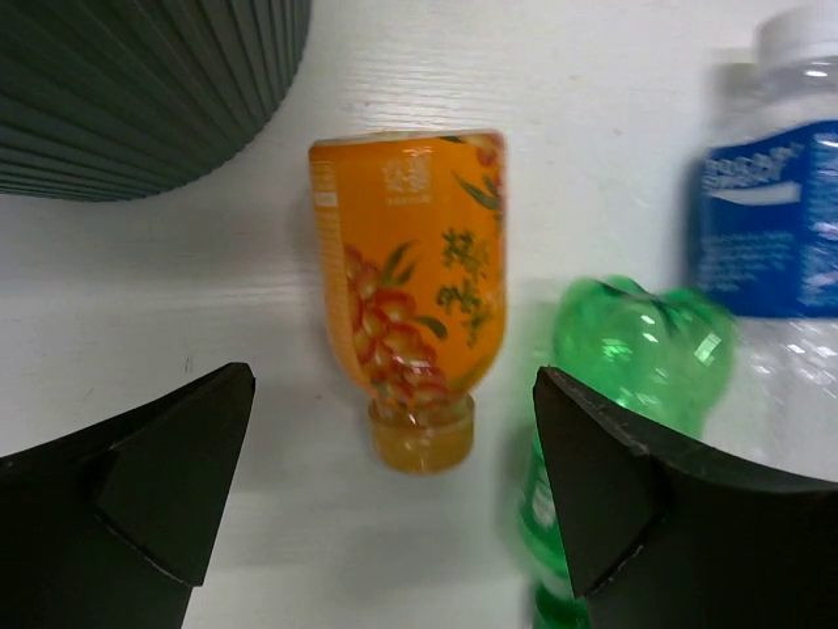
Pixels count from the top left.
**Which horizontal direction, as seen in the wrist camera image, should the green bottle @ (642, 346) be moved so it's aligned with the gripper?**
Left.

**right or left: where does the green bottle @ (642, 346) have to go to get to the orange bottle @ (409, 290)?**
Left.

